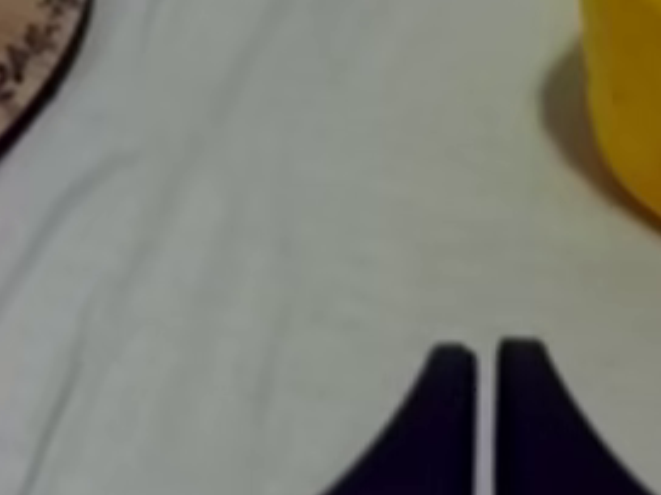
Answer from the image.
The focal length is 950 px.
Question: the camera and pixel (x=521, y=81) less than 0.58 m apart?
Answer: Yes.

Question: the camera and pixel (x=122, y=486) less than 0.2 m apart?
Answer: No.

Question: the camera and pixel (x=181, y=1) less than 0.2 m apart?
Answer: No.

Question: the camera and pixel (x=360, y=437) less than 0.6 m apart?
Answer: Yes.

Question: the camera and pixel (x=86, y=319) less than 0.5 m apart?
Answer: Yes.

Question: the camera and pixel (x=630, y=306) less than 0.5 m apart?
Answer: Yes.

